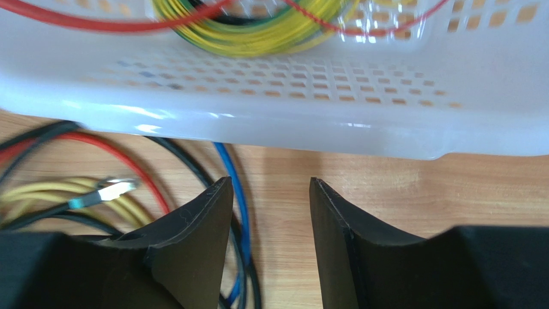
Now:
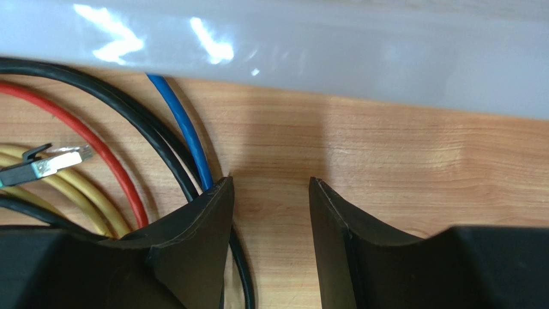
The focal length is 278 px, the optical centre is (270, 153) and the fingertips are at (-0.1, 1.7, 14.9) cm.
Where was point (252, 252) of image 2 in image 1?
[260, 258]
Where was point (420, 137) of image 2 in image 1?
[385, 165]
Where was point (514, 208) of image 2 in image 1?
[468, 219]
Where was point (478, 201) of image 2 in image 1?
[437, 213]
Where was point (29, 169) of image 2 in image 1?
[97, 195]
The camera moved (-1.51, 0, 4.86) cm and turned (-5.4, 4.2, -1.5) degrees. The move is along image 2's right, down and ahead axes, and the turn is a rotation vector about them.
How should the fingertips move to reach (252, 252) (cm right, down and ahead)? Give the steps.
In image 1: (260, 258)
Lens distortion: small
Without the rotation = (260, 258) rotated by (5.4, -4.2, 1.5) degrees = (238, 229)
Shift in y = 229 - 252 = -23 px
Pixels from centre = 229 - 153 = 76 px
Depth = (focal length × move down - pixels from centre × move ahead) / shift = (278 × 0 - 76 × 4.86) / (-23) = (0 - 369.36) / (-23) = -369.36 / (-23) = 16.1 cm
Right of the camera = (x - centre x) × depth / focal length = (252 - 270) × 16.1 / 278 = -1.0 cm
Down from the camera = (y - centre y) × depth / focal length = (252 - 153) × 16.1 / 278 = 5.7 cm
From the fingertips = (right, down, depth) - fingertips = (-1.0, 5.7, 16.1) - (-0.1, 1.7, 14.9) = (-0.9, 4.0, 1.2) cm
Would the fingertips close on that exact spot? no
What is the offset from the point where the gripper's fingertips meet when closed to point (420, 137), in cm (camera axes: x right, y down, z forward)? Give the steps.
In image 1: (385, 165)
Lens distortion: small
Without the rotation = (385, 165) rotated by (5.4, -4.2, 1.5) degrees = (362, 141)
Shift in x = 362 - 420 = -58 px
Pixels from centre = 362 - 270 = 92 px
Depth = (focal length × move right - pixels from centre × move ahead) / shift = (278 × (-1.51) - 92 × 4.86) / (-58) = (-419.78 - 447.12) / (-58) = -866.9 / (-58) = 14.9 cm
Right of the camera = (x - centre x) × depth / focal length = (420 - 270) × 14.9 / 278 = 8.0 cm
Down from the camera = (y - centre y) × depth / focal length = (137 - 153) × 14.9 / 278 = -0.9 cm
From the fingertips = (right, down, depth) - fingertips = (8.0, -0.9, 14.9) - (-0.1, 1.7, 14.9) = (8.1, -2.6, 0.0) cm
Would the fingertips close on that exact spot? no
